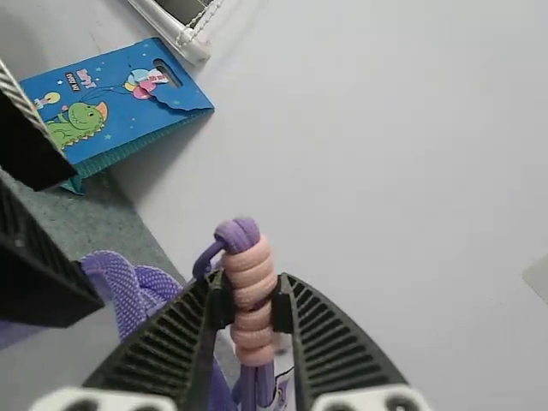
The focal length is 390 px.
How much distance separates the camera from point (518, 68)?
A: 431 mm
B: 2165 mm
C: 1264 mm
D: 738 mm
A

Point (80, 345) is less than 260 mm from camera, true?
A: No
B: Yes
A

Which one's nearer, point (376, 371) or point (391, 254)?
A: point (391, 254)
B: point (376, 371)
B

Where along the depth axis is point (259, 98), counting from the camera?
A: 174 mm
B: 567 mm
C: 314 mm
B

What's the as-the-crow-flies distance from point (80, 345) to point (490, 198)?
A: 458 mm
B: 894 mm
A

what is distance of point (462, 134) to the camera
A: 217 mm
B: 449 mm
B

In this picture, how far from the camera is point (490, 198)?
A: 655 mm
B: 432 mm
B

